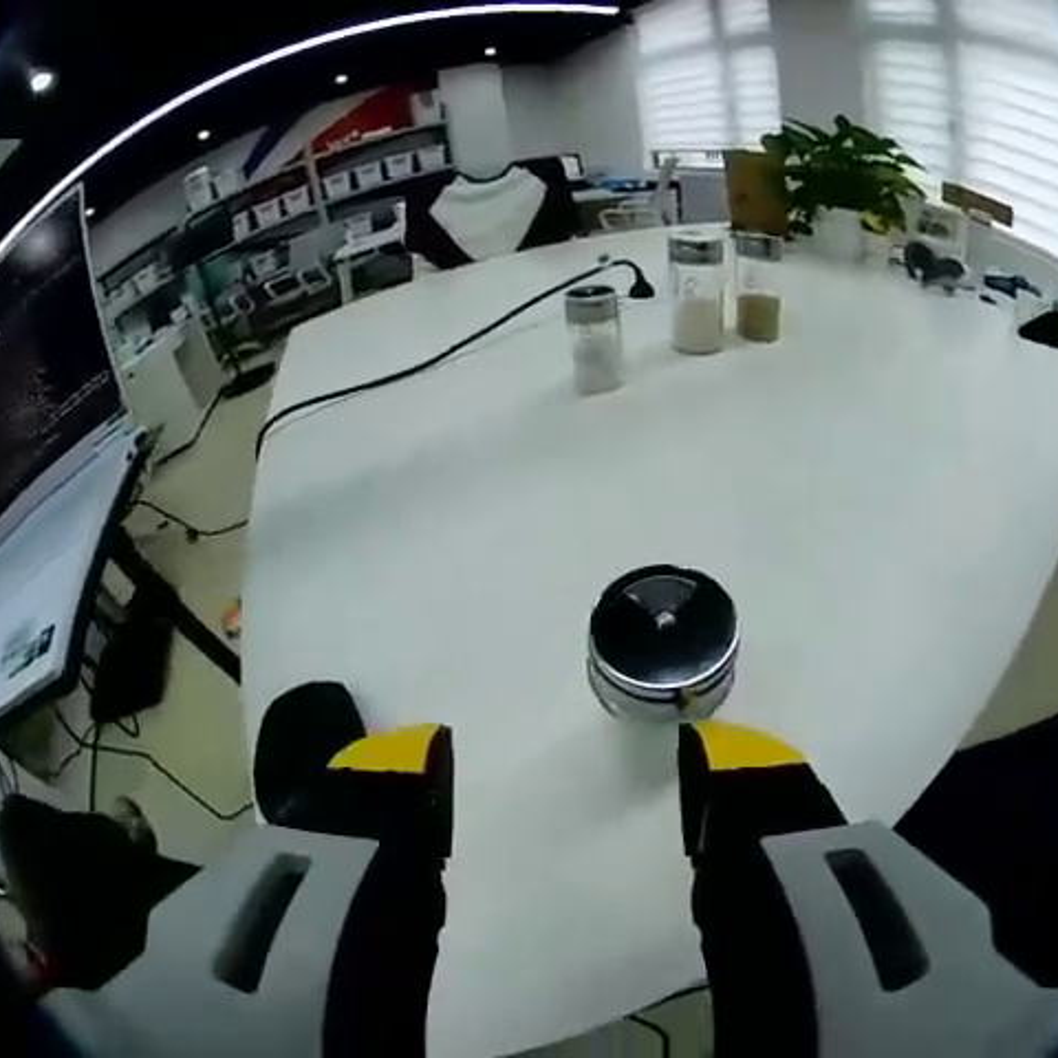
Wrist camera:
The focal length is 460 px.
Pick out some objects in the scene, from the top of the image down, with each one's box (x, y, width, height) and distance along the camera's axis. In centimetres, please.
1. white storage bin: [417, 143, 30, 29]; 353.0 cm
2. white storage bin: [384, 152, 33, 29]; 345.4 cm
3. black and white chair: [406, 156, 174, 117]; 103.4 cm
4. white storage bin: [322, 170, 31, 31]; 329.8 cm
5. glass jar: [734, 231, 48, 111]; 43.7 cm
6. glass jar: [668, 234, 57, 121]; 37.9 cm
7. glass jar: [564, 284, 60, 111]; 35.6 cm

